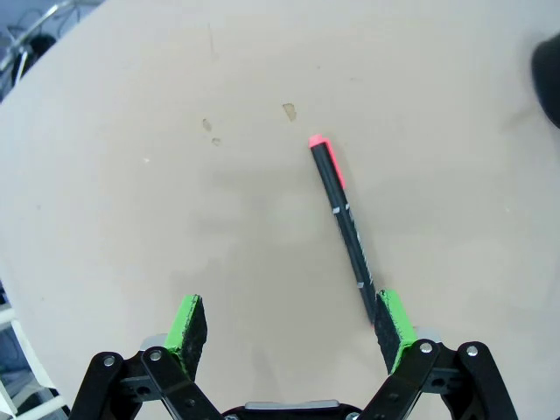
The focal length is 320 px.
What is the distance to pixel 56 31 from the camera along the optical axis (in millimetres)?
1131

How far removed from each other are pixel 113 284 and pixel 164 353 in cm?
17.4

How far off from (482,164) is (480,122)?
0.029 metres

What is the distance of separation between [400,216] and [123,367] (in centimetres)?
17.9

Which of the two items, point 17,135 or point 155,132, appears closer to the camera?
point 155,132

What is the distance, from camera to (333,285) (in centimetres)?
21.0

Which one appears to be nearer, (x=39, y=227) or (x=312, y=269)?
(x=312, y=269)

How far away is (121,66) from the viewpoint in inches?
8.54

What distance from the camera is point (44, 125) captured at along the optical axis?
23.4 centimetres

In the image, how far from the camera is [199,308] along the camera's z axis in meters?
0.132

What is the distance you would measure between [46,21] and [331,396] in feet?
6.495

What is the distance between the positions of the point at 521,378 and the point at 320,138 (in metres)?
0.273

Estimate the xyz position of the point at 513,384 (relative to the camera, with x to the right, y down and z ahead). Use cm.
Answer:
(20.8, 15.2, 19.6)

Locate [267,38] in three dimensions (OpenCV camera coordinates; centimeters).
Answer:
(-0.9, -12.4, 20.0)

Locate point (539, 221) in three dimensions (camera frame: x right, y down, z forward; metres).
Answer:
(0.197, 0.006, 0.183)

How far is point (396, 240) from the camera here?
0.658 ft

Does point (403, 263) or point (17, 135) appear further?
point (17, 135)

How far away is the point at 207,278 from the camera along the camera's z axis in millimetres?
222

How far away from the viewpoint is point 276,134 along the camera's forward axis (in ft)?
0.673

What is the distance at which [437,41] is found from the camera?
18.2cm

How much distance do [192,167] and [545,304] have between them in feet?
0.986
